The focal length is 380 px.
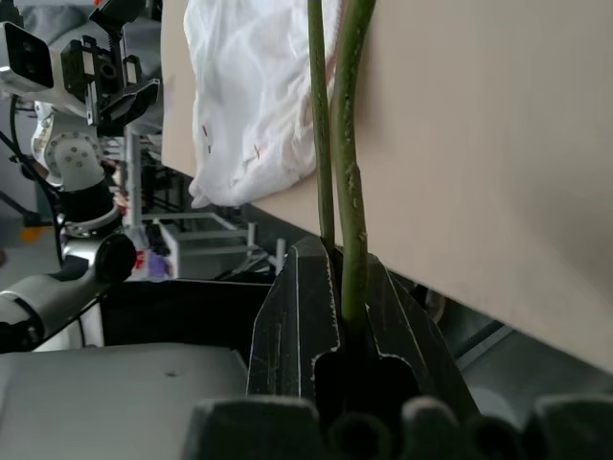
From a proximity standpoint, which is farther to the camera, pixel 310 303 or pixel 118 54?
pixel 118 54

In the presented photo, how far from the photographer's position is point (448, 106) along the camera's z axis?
164 mm

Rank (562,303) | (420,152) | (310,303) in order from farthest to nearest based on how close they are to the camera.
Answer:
(420,152) > (562,303) > (310,303)

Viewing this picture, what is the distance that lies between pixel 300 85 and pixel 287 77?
24mm

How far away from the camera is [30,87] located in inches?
11.72

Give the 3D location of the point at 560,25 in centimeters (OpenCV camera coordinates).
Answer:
(8.6, -6.7, 12.4)

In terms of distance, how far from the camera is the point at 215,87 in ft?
1.324

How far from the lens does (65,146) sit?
0.381 metres

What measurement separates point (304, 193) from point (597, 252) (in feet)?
0.600

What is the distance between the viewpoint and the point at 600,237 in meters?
0.118

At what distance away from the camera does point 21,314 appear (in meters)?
0.375

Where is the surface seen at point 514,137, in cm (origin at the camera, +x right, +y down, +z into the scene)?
(8.0, -3.4, 14.0)

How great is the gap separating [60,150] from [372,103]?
1.095 ft

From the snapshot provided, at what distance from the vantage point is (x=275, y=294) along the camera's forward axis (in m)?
0.068

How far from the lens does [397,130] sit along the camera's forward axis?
18.8 cm

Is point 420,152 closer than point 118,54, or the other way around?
point 420,152

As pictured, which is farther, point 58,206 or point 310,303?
point 58,206

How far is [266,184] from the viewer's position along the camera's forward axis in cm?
30.3

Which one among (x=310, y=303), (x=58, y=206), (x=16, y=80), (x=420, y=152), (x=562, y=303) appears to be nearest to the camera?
(x=310, y=303)

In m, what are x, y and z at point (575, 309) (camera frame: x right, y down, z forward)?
(0.092, 0.027, 0.126)

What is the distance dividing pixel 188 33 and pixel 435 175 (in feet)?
1.330

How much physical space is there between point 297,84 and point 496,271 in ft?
0.565

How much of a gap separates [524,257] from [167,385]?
258 millimetres
